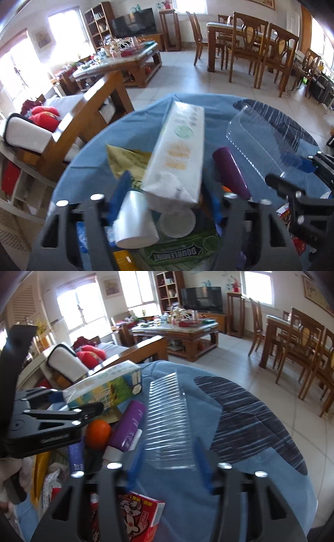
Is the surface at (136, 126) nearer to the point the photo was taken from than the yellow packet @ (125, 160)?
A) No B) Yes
A
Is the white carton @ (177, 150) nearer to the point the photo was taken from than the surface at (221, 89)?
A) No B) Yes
B
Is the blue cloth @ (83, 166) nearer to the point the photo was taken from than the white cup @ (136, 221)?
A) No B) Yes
A
